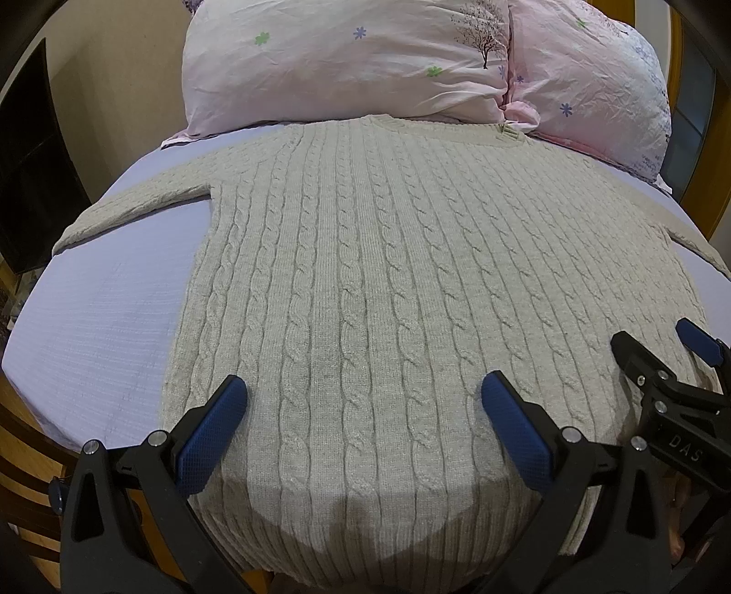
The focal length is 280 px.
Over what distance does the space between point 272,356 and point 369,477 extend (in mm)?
70

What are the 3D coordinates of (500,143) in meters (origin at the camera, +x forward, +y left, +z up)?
(0.304, -0.184, 0.209)

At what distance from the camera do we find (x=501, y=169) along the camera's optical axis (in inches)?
9.78

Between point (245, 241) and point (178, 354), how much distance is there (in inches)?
3.50

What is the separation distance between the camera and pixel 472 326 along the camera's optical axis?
0.436 ft

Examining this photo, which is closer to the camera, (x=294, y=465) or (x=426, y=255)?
(x=294, y=465)

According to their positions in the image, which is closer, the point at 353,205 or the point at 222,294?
the point at 222,294

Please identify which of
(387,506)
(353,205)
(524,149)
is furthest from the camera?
(524,149)

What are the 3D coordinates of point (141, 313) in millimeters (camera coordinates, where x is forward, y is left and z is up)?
(152, 156, -11)

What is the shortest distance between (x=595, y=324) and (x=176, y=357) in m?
0.24

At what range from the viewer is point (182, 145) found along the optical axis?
1.192 feet

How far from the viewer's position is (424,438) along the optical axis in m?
0.10

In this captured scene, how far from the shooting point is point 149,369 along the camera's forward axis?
126 millimetres

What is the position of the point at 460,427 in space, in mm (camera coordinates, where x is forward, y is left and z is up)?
(103, -40, -54)

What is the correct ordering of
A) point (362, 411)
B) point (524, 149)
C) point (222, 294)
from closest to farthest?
point (362, 411) → point (222, 294) → point (524, 149)

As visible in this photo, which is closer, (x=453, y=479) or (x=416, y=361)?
(x=453, y=479)

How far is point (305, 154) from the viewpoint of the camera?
26.7 cm

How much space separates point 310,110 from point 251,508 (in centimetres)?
43.4

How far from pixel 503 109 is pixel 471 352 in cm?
45.0

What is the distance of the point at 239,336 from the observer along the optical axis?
0.13m

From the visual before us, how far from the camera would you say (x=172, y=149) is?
1.195 feet

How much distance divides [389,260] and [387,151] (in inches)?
6.64

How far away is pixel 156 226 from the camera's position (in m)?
0.22
